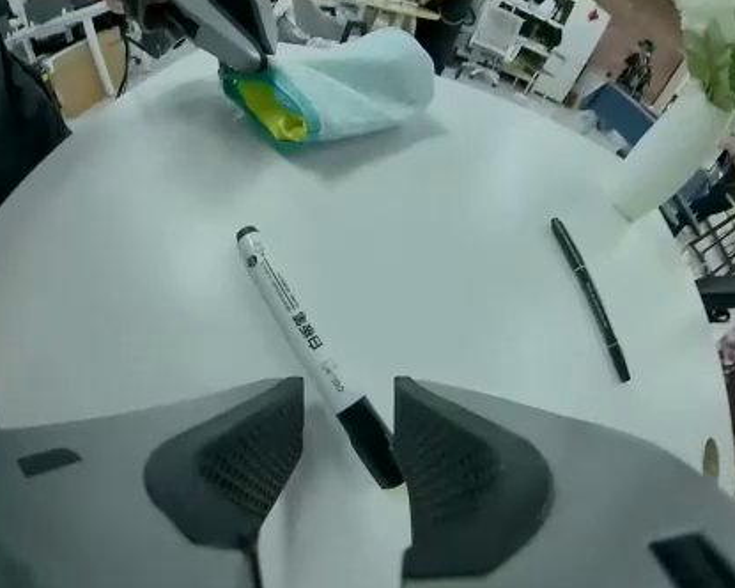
What is the depth value of the pouch at (335,89)? Use inches.
Answer:
7.3 in
what is distance of pixel (581,294) to the camera
Use inches.
Answer:
7.3 in
Am I right that pixel (146,131) is closer to the camera than pixel (551,193), or not? True or false?
Answer:
True
closer one? pixel (392,22) / pixel (135,263)
Answer:
Pixel (135,263)
Measure the straight-line distance from the pouch at (335,89) to pixel (135,263). Use inches.
Answer:
8.0 in
please estimate depth for pixel (356,121)
Use inches.
Answer:
7.7 in
